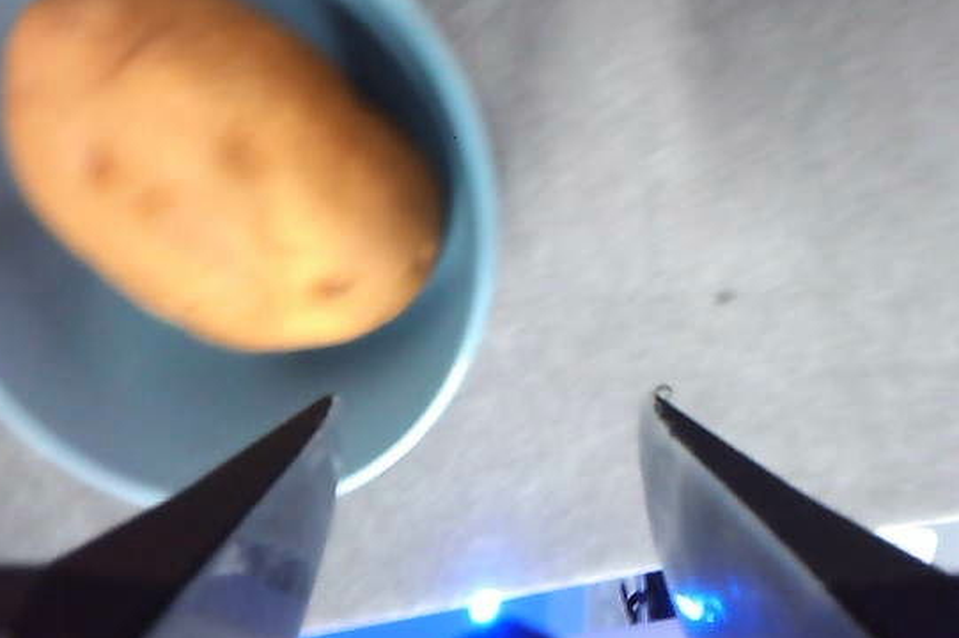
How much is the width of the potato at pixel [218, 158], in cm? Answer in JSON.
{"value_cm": 6.3}
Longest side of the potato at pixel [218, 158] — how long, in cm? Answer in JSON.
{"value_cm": 9.2}
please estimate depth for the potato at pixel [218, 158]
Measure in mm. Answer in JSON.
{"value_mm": 146}
